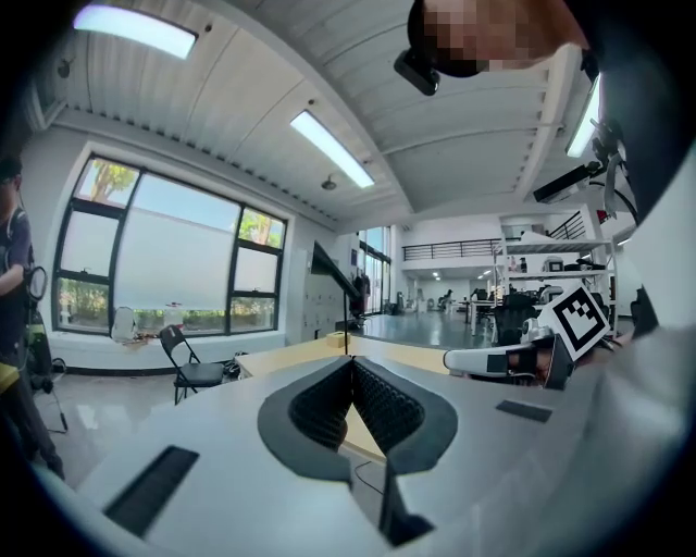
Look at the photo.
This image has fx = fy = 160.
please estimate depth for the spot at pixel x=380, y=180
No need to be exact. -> 228 cm
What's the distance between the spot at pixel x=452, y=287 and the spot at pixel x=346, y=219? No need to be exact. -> 373 cm
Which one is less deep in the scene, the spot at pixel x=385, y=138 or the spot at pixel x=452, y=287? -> the spot at pixel x=385, y=138
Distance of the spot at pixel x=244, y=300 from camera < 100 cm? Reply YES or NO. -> NO
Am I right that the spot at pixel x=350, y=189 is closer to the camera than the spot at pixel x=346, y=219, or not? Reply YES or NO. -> YES
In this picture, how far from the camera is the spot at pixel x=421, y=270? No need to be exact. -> 496 cm
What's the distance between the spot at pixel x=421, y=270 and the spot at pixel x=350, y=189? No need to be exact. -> 348 cm
